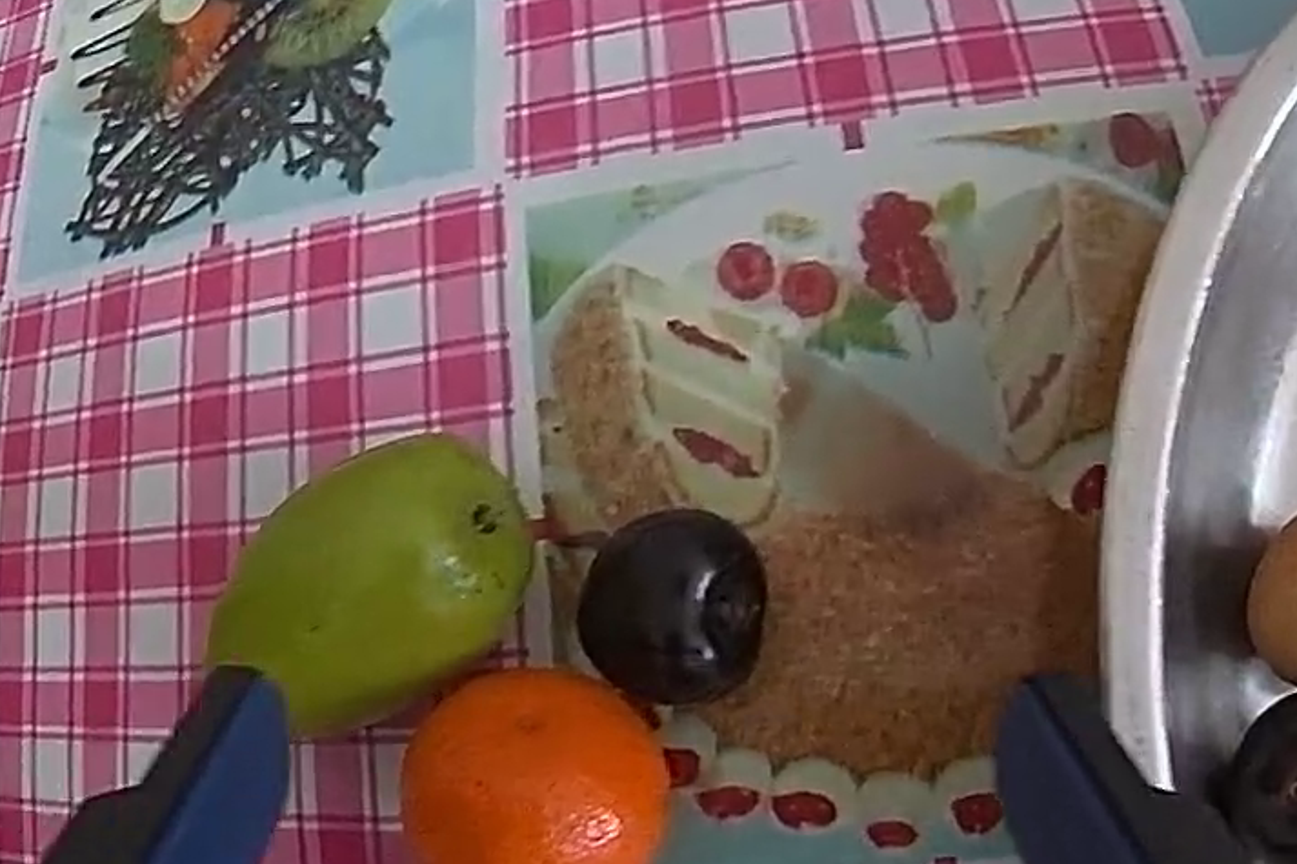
**Question:** Turn the image a quarter turn counterclockwise. Which of the orange located at x=537, y=792 or the dark plum would then be further left?
**Answer:** the dark plum

**Question:** If the picture were rotated 270 degrees clockwise, would the dark plum appear above or below the green fruit located at x=375, y=575?
**Answer:** above

**Question:** Of the dark plum or the green fruit located at x=375, y=575, which one would someone be wrong to call the one on the left in this photo?
**Answer:** the dark plum

